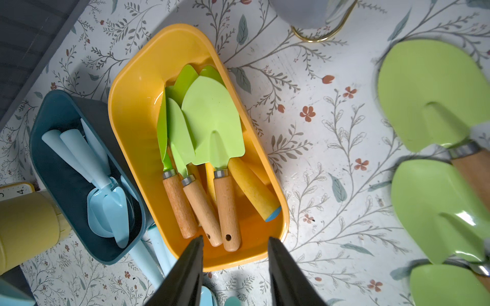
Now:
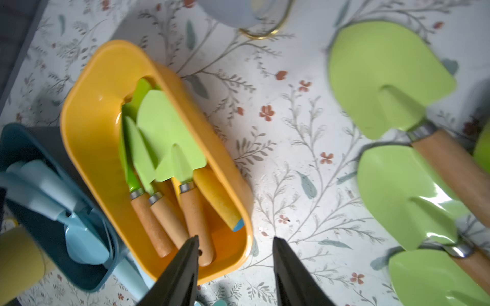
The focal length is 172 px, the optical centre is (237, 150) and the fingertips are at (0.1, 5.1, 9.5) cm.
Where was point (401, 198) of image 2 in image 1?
[432, 212]
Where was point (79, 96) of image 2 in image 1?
[130, 72]
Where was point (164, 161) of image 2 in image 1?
[201, 146]
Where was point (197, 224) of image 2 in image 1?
[228, 210]
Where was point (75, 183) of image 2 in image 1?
[109, 157]
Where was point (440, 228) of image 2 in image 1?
[469, 246]
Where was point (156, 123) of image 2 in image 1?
[201, 108]
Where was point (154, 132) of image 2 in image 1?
[196, 116]
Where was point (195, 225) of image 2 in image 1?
[226, 211]
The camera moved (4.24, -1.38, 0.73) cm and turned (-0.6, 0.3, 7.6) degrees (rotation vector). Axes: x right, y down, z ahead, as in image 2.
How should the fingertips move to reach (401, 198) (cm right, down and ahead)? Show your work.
In image 1: (432, 212)
Lens distortion: small
Corrected for the turn = (432, 212) rotated by (0.6, -0.3, -7.6) degrees = (436, 184)
Shift in x = 436 - 401 = 35 px
Pixels from centre = 436 - 237 = 199 px
Depth = (focal length * move right - pixels from centre * move ahead) / shift = (172 * 4.24 - 199 * 0.73) / 35 = (729.28 - 145.27) / 35 = 584.01 / 35 = 16.7 cm
Right of the camera: about 16.0 cm
Down from the camera: about 4.4 cm
From the fingertips = (right, down, depth) - fingertips = (16.0, 4.4, 16.7) - (0.1, 5.1, 9.5) = (15.9, -0.7, 7.2) cm
Would the fingertips close on that exact spot? no
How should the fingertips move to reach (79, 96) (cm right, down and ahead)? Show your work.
In image 1: (130, 72)
Lens distortion: small
Corrected for the turn = (130, 72) rotated by (0.6, -0.3, -7.6) degrees = (119, 85)
Shift in x = 119 - 79 = 40 px
Pixels from centre = 119 - 237 = -118 px
Depth = (focal length * move right - pixels from centre * move ahead) / shift = (172 * 4.24 - (-118) * 0.73) / 40 = (729.28 - (-86.14)) / 40 = 815.42 / 40 = 20.4 cm
Right of the camera: about -18.8 cm
Down from the camera: about -6.0 cm
From the fingertips = (right, down, depth) - fingertips = (-18.8, -6.0, 20.4) - (0.1, 5.1, 9.5) = (-18.9, -11.1, 10.9) cm
Would the fingertips close on that exact spot? no
